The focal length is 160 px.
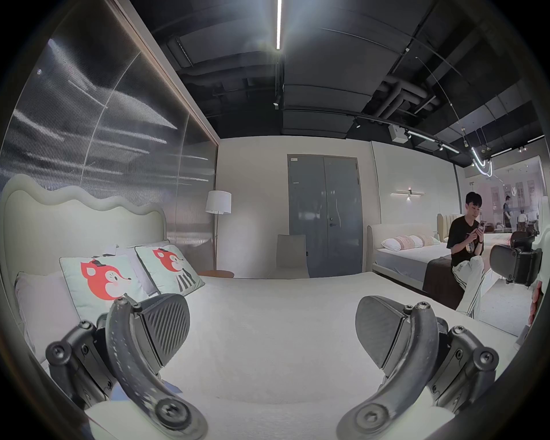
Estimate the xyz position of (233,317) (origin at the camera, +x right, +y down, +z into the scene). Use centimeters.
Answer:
(-20.1, 47.0, 68.3)

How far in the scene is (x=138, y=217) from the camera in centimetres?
100.5

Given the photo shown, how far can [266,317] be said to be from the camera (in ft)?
2.272

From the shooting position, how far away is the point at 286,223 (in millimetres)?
2886

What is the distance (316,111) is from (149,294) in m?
3.039

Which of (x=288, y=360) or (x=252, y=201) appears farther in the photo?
(x=252, y=201)

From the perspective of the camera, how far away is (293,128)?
2789mm

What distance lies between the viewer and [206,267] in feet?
7.870

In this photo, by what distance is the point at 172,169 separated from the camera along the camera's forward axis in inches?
62.14

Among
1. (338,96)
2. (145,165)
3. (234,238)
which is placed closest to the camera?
(145,165)

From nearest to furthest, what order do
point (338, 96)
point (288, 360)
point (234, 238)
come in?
point (288, 360) < point (338, 96) < point (234, 238)

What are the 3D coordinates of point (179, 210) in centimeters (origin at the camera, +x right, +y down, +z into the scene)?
(-115.2, -11.5, 175.9)

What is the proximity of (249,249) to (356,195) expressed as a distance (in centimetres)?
228.2

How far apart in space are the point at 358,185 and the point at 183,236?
10.189 ft

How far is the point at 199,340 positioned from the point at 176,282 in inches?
19.34

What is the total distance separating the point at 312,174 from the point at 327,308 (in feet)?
8.508

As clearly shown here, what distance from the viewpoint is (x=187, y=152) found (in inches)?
74.14

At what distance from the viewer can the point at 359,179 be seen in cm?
291.6

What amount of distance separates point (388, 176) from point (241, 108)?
3.536 m

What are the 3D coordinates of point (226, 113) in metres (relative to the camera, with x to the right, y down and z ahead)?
(-1.068, -2.350, 3.029)

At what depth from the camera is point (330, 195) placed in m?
2.912

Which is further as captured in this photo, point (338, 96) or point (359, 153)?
point (359, 153)

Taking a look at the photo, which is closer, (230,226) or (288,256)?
(288,256)
